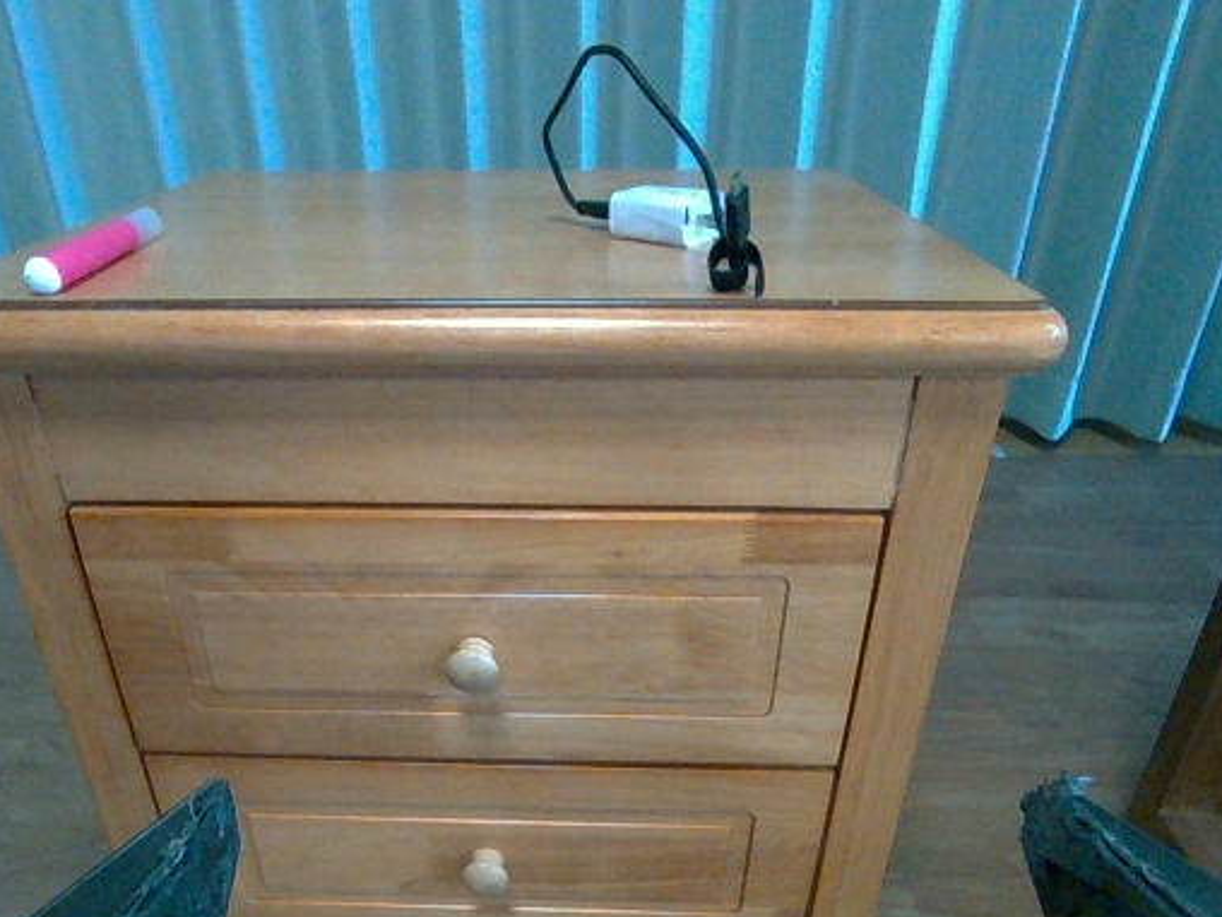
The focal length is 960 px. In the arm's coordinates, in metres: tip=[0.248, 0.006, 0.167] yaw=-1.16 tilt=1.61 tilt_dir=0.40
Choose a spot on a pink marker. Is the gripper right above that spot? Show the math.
Pink marker: pixel (90, 249)
Going straight down, the gripper lands: below the picture
Error right in the picture ≈ -0.208 m
Error up in the picture ≈ 0.374 m
Picture right, in the arm's axes = (cos(yaw), sin(yaw)) = (cos(-1.16), sin(-1.16)) = (0.399, -0.917)
Picture up, in the arm's axes = (-sin(yaw), cos(yaw)) = (0.917, 0.399)
Move = error right × picture right + error up × picture up = -0.208 × (0.399, -0.917) + 0.374 × (0.917, 0.399) = (0.260, 0.340) m
Goal = tip + move = (0.248, 0.006) + (0.260, 0.340) = (0.508, 0.346) m
Distance to move = √(0.260² + 0.340²) = 0.428 m
Lined up (within 0.02 m)? 0.428 ≥ 0.02, so no
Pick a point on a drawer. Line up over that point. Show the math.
Drawer: pixel (475, 634)
Going straight down, the gripper lands: below the picture
Error right in the picture ≈ -0.041 m
Error up in the picture ≈ 0.322 m
Picture right, in the arm's axes = (cos(yaw), sin(yaw)) = (cos(-1.16), sin(-1.16)) = (0.399, -0.917)
Picture up, in the arm's axes = (-sin(yaw), cos(yaw)) = (0.917, 0.399)
Move = error right × picture right + error up × picture up = -0.041 × (0.399, -0.917) + 0.322 × (0.917, 0.399) = (0.279, 0.166) m
Goal = tip + move = (0.248, 0.006) + (0.279, 0.166) = (0.527, 0.172) m
Distance to move = √(0.279² + 0.166²) = 0.325 m
Lined up to begin with (within 0.02 m)? 0.325 ≥ 0.02, so no
